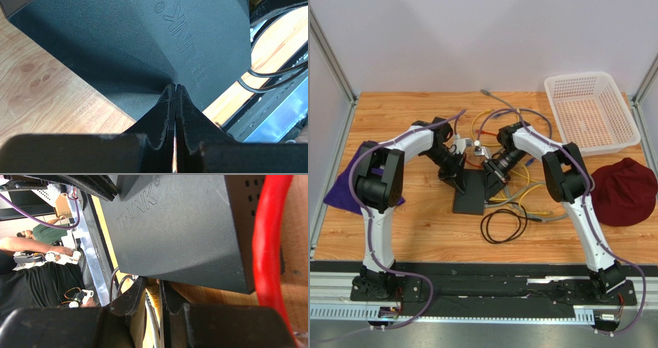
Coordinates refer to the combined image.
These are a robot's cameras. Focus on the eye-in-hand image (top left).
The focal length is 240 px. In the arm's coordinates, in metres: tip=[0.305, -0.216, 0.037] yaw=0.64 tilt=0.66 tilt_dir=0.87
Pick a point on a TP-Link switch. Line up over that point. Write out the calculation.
TP-Link switch: pixel (130, 19)
Spot straight below the gripper: (170, 86)
Gap right in the picture ≈ -0.022 m
Gap up in the picture ≈ 0.058 m
Picture right, in the arm's axes = (cos(yaw), sin(yaw)) = (cos(0.64), sin(0.64)) = (0.802, 0.597)
Picture up, in the arm's axes = (-sin(yaw), cos(yaw)) = (-0.597, 0.802)
Move = gap right × picture right + gap up × picture up = -0.022 × (0.802, 0.597) + 0.058 × (-0.597, 0.802) = (-0.052, 0.033) m
Target = tip + move = (0.305, -0.216) + (-0.052, 0.033) = (0.253, -0.183) m
Distance to move = √((-0.052)² + 0.033²) = 0.062 m
Lined up already (within 0.02 m)? 0.062 ≥ 0.02, so no
